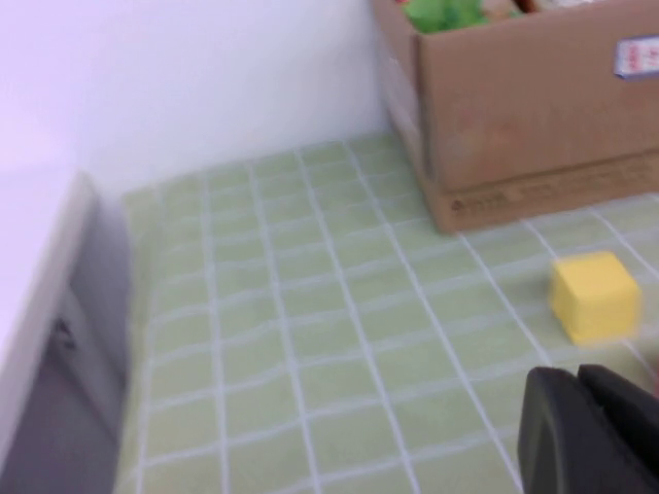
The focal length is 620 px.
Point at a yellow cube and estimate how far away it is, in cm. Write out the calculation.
Pixel: (596, 296)
Endpoints: (550, 305), (641, 291)
Apparent span = √((641 - 550)² + (305 - 291)²) = 92 px
True span ≈ 5.2 cm
Depth = focal length × true span / apparent span = 620 × 5.2 / 92 = 35.0 cm
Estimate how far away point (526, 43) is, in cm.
37.9
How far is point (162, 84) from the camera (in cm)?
57.4
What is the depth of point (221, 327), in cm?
42.3
